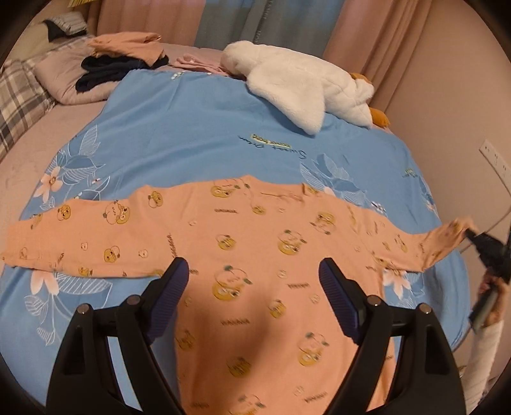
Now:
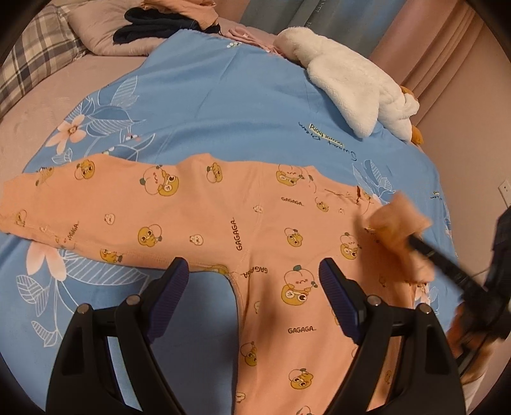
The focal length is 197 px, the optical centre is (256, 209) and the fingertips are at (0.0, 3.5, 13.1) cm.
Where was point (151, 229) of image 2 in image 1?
[112, 249]
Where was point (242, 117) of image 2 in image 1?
[182, 145]
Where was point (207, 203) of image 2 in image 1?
[150, 224]
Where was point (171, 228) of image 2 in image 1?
[125, 247]
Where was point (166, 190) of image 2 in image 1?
[121, 219]
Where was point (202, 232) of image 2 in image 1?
[147, 247]
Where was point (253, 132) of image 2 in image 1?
[192, 156]
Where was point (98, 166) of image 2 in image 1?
[73, 208]
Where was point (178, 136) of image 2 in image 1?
[128, 174]
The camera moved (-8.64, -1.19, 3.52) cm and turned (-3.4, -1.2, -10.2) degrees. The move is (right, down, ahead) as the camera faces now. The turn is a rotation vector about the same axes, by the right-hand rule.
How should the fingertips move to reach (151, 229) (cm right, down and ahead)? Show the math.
Same point in image 1: (112, 249)
Lens distortion: too large to triangulate
Depth by eye ~ 17.3 cm
Right of the camera ~ -10.3 cm
Down from the camera ~ 1.9 cm
Offset = (right, down, depth) - fingertips = (-10.3, 1.9, 17.3) - (0.0, 3.5, 13.1) = (-10.3, -1.6, 4.2) cm
Between the fingers? no
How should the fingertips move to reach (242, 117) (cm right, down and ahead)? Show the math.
Same point in image 1: (182, 145)
Lens distortion: too large to triangulate
Depth by eye ~ 30.8 cm
Right of the camera ~ -2.4 cm
Down from the camera ~ -15.5 cm
Offset = (right, down, depth) - fingertips = (-2.4, -15.5, 30.8) - (0.0, 3.5, 13.1) = (-2.4, -19.0, 17.7) cm
Between the fingers? no
